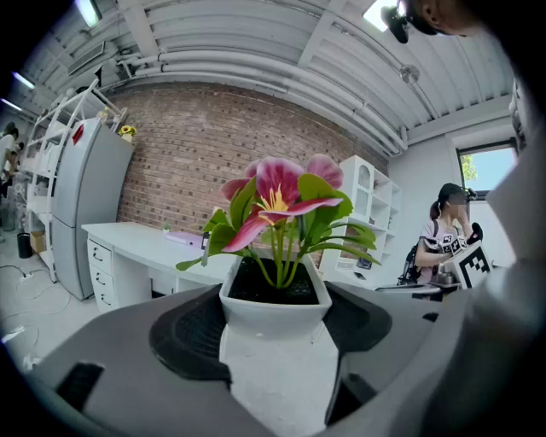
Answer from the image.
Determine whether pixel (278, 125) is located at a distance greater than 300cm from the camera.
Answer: No.
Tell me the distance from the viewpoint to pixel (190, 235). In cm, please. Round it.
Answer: 99cm.
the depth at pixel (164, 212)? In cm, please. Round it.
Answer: 103cm.
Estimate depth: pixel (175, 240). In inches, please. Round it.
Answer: 33in.
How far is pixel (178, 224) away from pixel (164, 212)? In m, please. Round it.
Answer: 0.20m.
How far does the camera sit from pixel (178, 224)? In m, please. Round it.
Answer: 1.06m.
